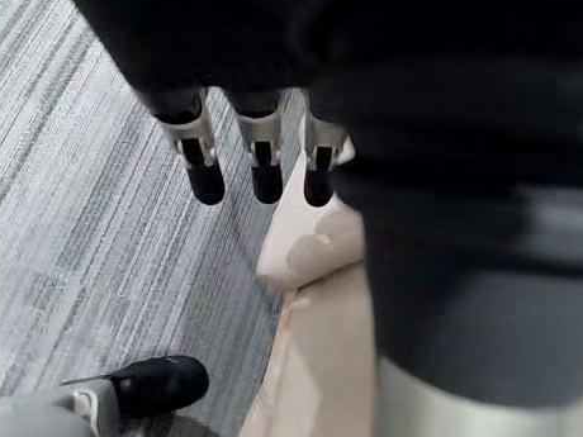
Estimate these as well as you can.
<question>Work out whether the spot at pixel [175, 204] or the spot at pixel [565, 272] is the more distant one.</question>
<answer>the spot at pixel [175, 204]</answer>
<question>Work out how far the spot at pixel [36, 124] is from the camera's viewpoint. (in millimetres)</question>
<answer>around 555 mm</answer>
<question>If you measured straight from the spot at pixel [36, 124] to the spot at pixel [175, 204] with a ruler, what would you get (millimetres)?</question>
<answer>around 231 mm</answer>
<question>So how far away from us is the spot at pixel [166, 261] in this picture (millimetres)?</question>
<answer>around 544 mm</answer>
